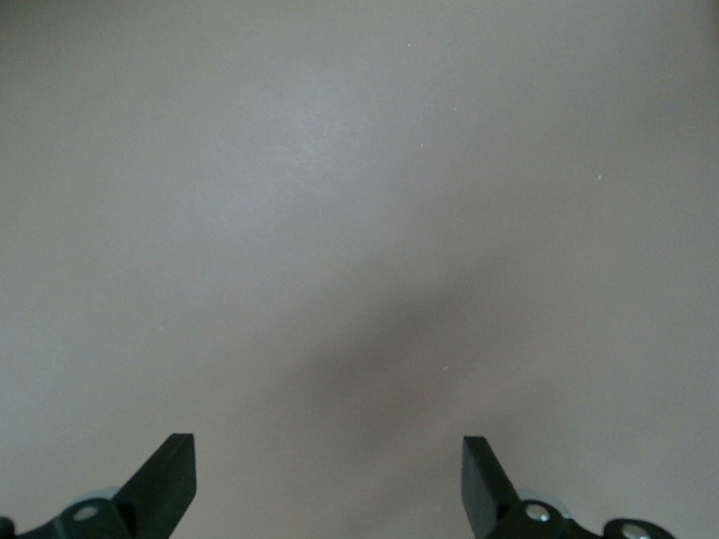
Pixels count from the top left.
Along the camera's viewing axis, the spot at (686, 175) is 46.9 cm out.
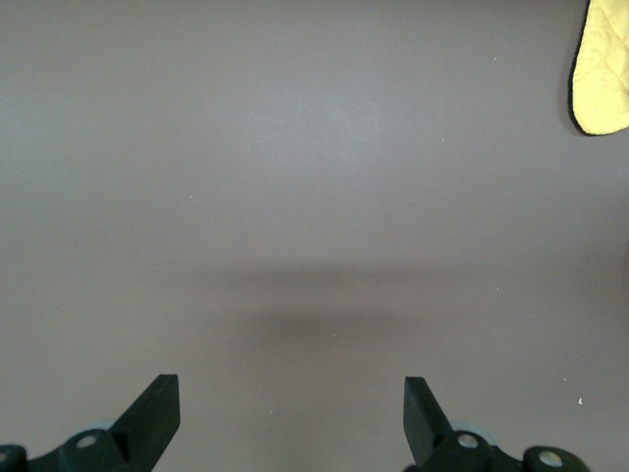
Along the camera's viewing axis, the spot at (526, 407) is 58.8 cm out.
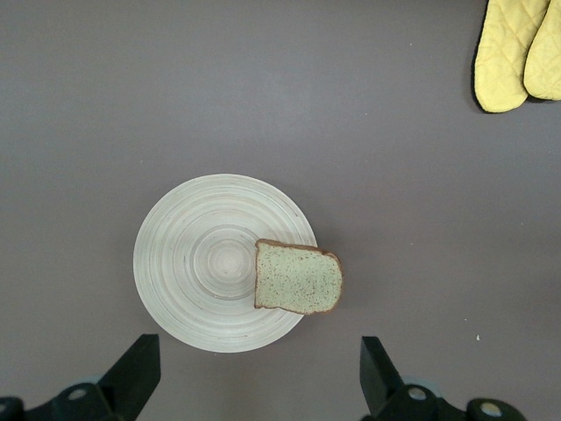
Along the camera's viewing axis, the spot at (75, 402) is 9.9 cm out.
